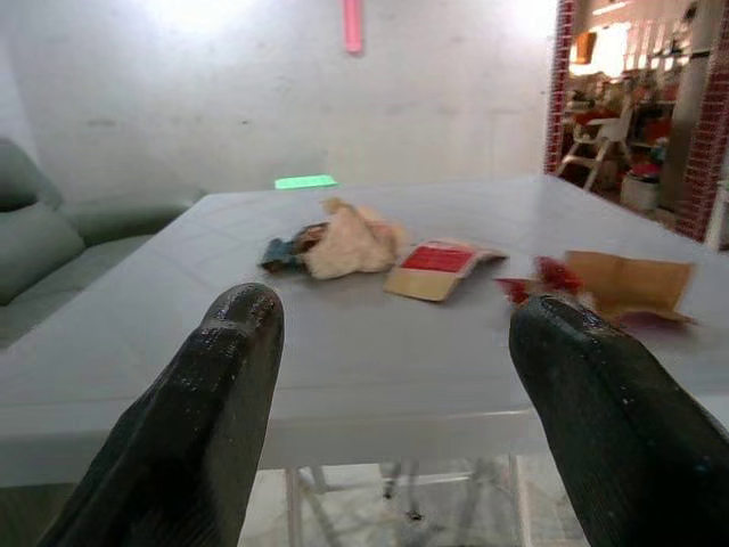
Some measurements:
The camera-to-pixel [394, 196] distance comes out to 91.0 centimeters.
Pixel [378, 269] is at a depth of 53.1 centimeters.
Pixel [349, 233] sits 50.6 centimeters from the camera.
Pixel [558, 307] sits 8.9 centimeters from the camera.
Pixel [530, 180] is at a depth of 95.4 centimeters.
